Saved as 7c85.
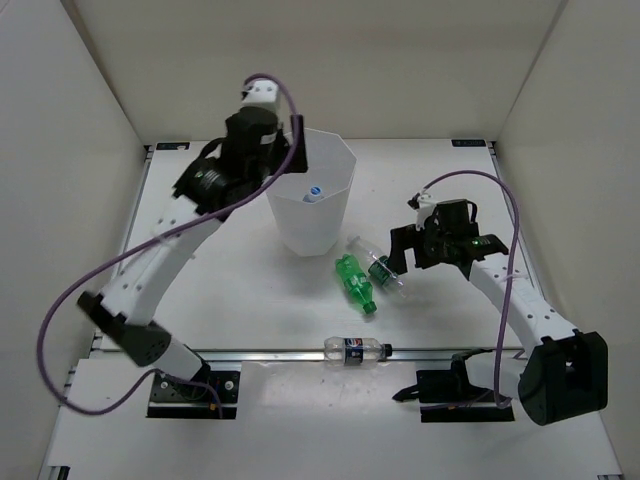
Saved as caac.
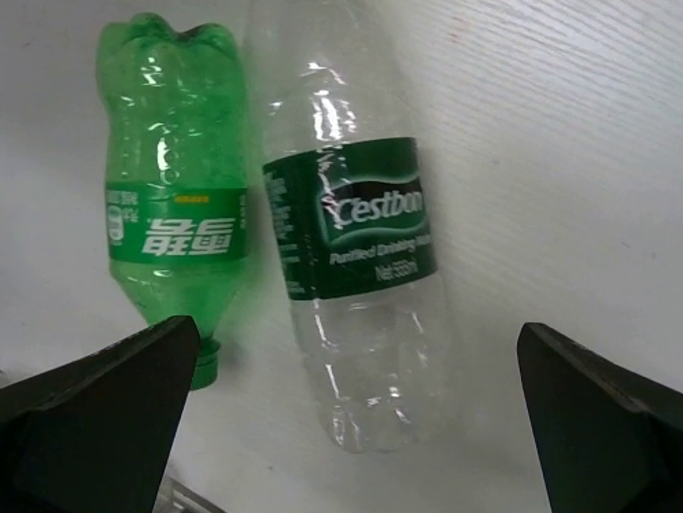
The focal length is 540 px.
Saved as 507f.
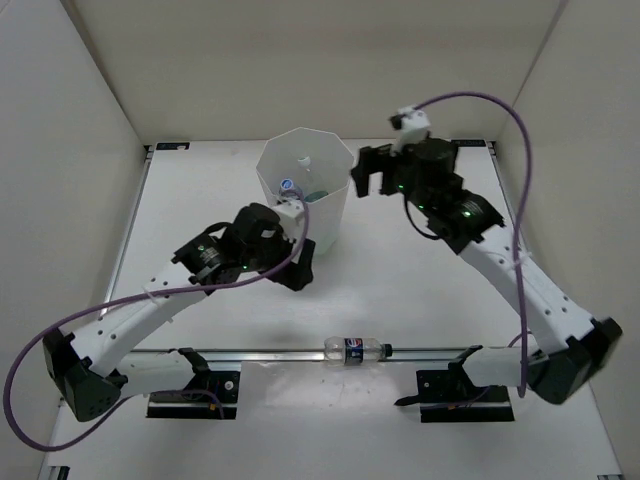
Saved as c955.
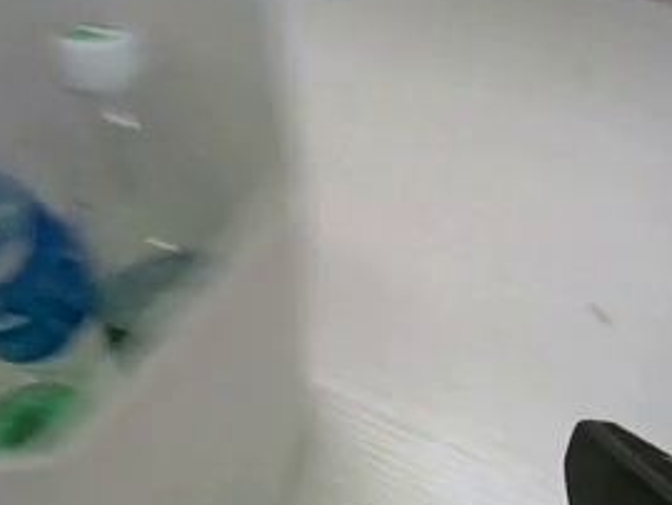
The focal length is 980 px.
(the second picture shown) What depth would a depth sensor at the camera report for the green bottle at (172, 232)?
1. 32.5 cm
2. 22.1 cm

2.

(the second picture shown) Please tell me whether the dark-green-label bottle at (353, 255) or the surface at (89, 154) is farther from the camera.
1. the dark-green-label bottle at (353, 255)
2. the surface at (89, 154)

2.

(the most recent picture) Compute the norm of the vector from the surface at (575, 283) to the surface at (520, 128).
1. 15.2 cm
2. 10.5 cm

2.

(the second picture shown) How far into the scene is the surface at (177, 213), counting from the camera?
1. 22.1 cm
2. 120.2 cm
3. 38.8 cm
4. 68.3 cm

1.

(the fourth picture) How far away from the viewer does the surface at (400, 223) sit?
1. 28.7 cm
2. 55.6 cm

2.

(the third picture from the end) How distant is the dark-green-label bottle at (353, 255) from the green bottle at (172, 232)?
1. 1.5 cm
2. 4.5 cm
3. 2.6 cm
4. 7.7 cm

4.

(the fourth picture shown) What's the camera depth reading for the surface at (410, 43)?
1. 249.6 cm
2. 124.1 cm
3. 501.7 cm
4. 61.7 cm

4.

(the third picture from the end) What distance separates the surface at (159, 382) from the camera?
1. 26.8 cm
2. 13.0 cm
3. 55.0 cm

2.

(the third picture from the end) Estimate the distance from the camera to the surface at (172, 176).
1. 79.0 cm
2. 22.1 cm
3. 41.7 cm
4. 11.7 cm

2.

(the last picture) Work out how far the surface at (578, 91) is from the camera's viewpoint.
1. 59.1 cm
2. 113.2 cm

1.

